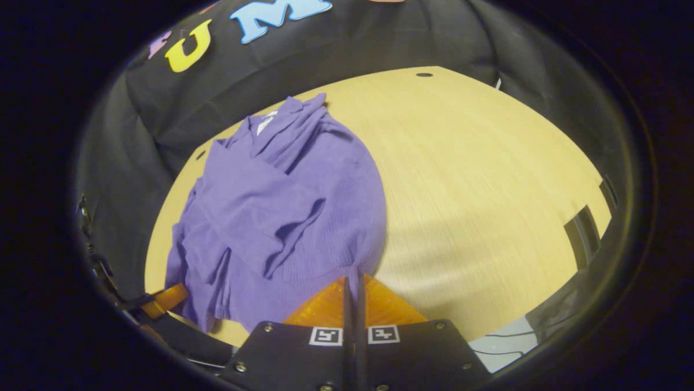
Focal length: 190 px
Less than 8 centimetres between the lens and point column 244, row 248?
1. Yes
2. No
2
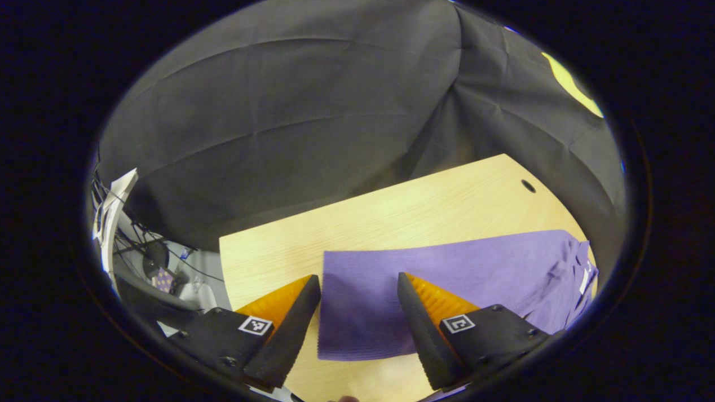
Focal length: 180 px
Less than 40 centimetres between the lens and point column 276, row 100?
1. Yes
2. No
2
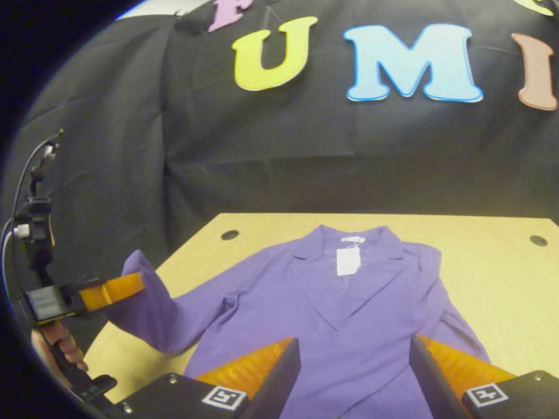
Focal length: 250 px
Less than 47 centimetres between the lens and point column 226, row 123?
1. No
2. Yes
1
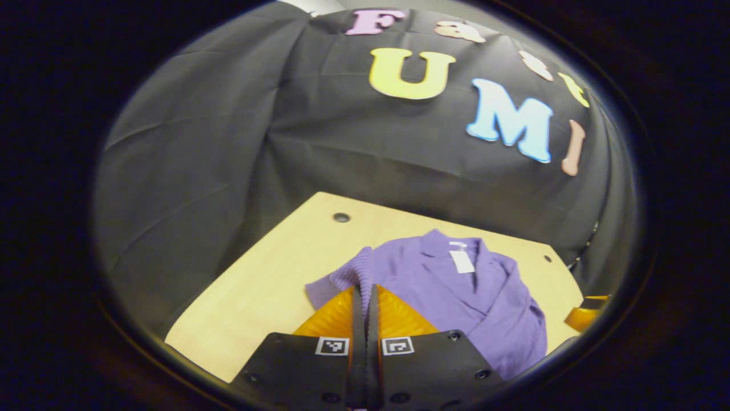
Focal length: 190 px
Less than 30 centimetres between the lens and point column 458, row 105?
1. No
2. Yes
1
